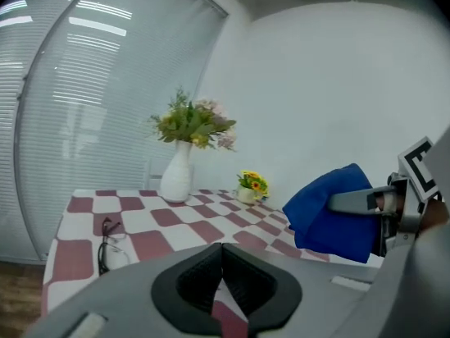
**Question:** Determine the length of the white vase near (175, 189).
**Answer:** 15.7 cm

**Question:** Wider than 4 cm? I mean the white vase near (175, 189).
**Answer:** yes

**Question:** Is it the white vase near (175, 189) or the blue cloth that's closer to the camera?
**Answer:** the blue cloth

